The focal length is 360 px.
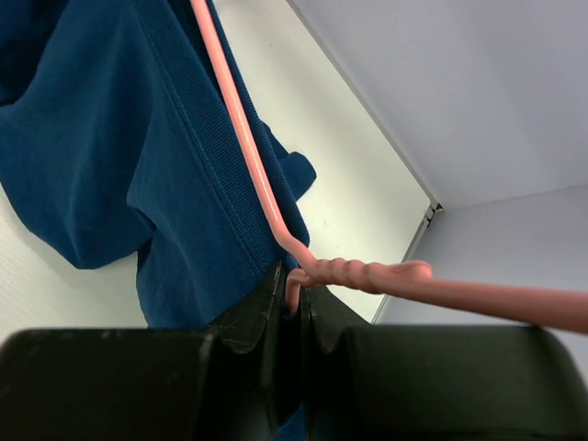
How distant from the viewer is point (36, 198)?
1.110 feet

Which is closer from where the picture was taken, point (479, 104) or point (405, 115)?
point (479, 104)

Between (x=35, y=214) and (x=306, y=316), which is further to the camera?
(x=35, y=214)

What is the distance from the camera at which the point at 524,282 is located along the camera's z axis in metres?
0.535

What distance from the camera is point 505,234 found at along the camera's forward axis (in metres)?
0.626

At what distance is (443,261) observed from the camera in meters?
0.680

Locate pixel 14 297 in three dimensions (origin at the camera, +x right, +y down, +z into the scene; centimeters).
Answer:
(-27.0, 7.6, 34.9)

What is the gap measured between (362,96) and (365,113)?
3.3 cm

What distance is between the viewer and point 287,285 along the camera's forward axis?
12.6cm

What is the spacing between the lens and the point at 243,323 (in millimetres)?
84

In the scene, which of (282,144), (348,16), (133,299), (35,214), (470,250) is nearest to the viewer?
(35,214)

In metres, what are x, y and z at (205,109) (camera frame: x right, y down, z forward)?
(-0.034, -0.043, 0.143)

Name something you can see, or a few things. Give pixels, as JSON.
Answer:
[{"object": "hanger", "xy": [248, 156]}, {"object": "t-shirt", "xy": [83, 156]}]

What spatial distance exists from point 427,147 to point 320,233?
0.303 metres

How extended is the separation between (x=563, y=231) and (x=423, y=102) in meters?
0.308

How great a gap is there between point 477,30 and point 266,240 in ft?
1.799

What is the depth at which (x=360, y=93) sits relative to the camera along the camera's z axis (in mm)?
687

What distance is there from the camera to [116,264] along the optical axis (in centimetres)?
40.4
